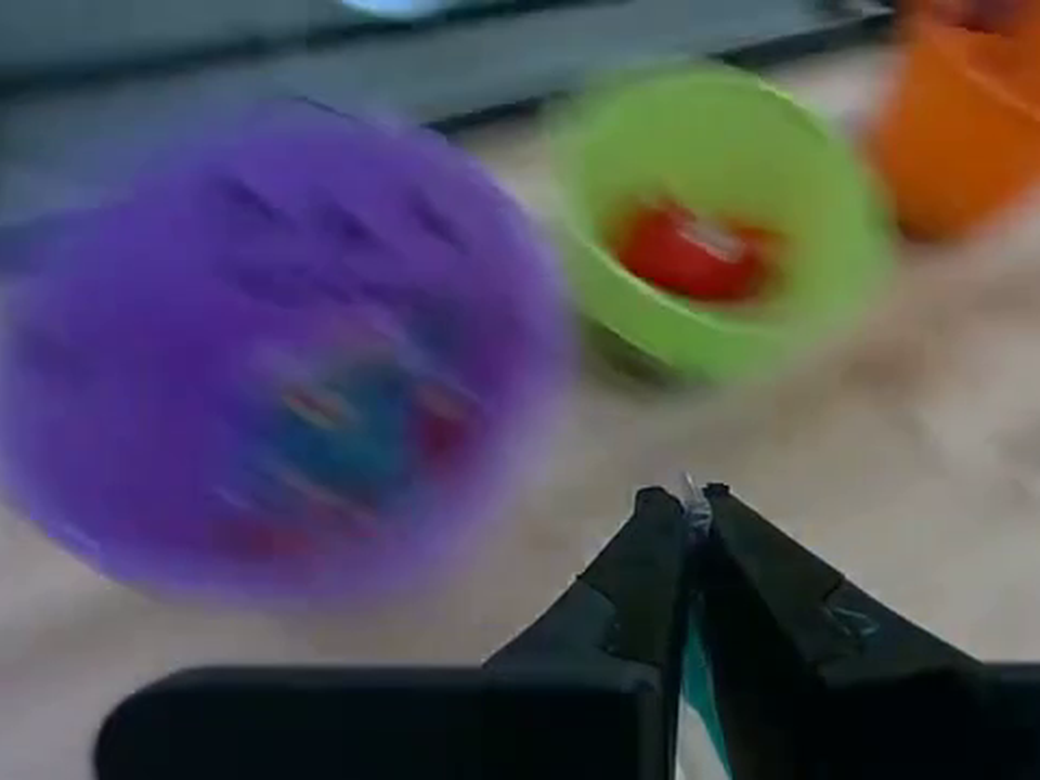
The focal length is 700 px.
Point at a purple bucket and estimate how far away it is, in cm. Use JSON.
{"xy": [280, 367], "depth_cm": 33.7}
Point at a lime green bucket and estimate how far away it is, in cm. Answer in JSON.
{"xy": [690, 133], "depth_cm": 37.0}
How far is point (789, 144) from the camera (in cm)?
35.5
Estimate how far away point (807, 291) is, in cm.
35.0
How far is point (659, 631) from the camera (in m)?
0.064
